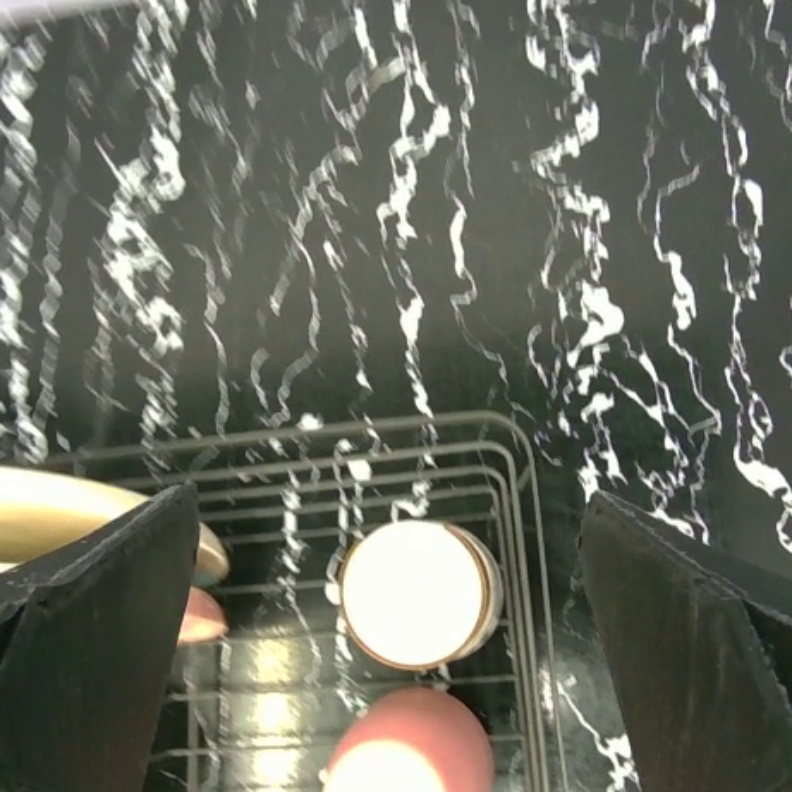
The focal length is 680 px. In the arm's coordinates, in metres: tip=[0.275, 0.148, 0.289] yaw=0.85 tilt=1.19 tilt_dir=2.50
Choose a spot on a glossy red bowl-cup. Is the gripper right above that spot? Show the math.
Glossy red bowl-cup: at (411, 763)
Where the gripper would land: (459, 573)
Gap right in the image: about -0.021 m
Gap up in the image: about -0.077 m
Image right, in the arm's axes = (cos(yaw), sin(yaw)) = (cos(0.85), sin(0.85)) = (0.660, 0.751)
Image up, in the arm's axes = (-sin(yaw), cos(yaw)) = (-0.751, 0.660)
Move = gap right * image right + gap up * image up = -0.021 * (0.660, 0.751) + (-0.077) * (-0.751, 0.660) = (0.044, -0.067) m
Target = tip + move = (0.275, 0.148) + (0.044, -0.067) = (0.319, 0.081) m
Length of the move = sqrt(0.044^2 + (-0.067)^2) = 0.080 m
Lined up (within 0.02 m)? 0.080 >= 0.02, so no
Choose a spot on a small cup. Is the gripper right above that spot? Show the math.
Small cup: at (420, 579)
Where the gripper would land: (459, 573)
Gap right in the image: about -0.019 m
Gap up in the image: about -0.003 m
Image right, in the arm's axes = (cos(yaw), sin(yaw)) = (cos(0.85), sin(0.85)) = (0.660, 0.751)
Image up, in the arm's axes = (-sin(yaw), cos(yaw)) = (-0.751, 0.660)
Move = gap right * image right + gap up * image up = -0.019 * (0.660, 0.751) + (-0.003) * (-0.751, 0.660) = (-0.010, -0.016) m
Target = tip + move = (0.275, 0.148) + (-0.010, -0.016) = (0.265, 0.132) m
Length of the move = sqrt((-0.010)^2 + (-0.016)^2) = 0.019 m
Lined up (within 0.02 m)? 0.019 < 0.02, so yes
